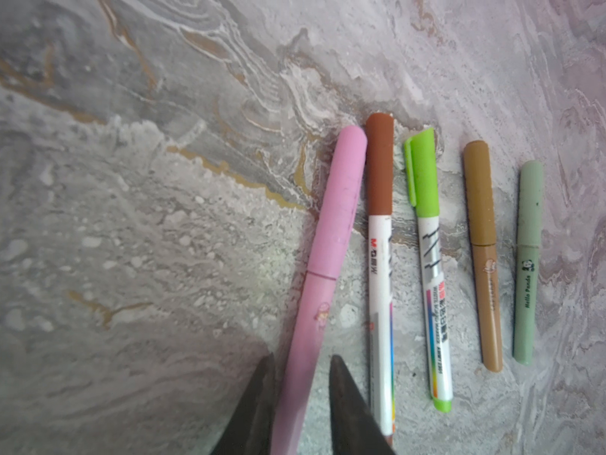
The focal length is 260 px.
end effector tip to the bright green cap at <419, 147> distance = 10.9 cm.
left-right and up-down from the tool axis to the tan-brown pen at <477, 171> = Right 10.4 cm; up 4.6 cm.
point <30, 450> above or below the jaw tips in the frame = Below.
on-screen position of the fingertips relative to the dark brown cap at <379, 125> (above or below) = Below.
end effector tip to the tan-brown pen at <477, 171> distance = 14.1 cm.
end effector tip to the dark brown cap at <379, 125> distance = 9.9 cm.
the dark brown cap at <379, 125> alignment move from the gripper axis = Right 3.4 cm; up 7.3 cm.
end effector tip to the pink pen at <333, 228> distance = 5.1 cm.
